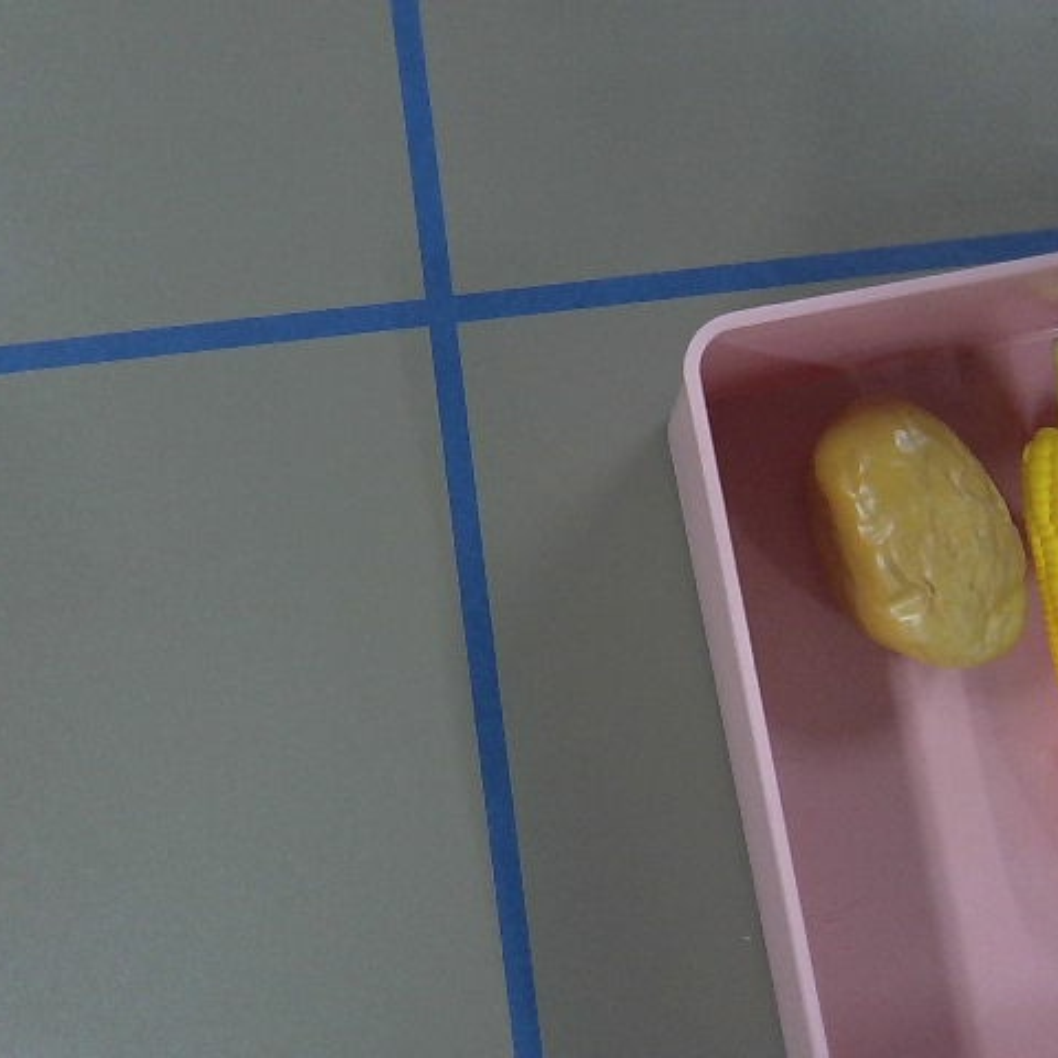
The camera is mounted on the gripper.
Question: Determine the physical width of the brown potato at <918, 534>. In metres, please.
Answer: 0.059

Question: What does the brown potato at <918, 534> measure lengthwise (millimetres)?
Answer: 91

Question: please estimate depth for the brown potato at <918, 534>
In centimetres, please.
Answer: 32.4

